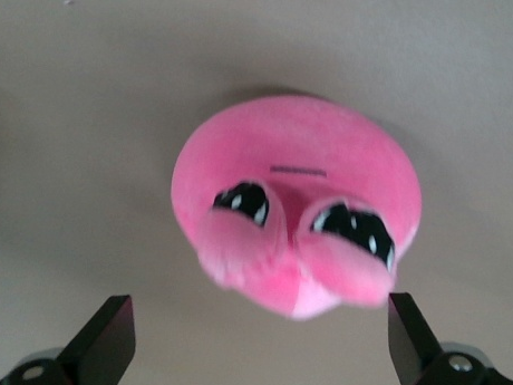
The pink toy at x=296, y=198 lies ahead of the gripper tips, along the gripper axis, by 3.3 inches.
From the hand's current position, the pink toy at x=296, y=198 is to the right.
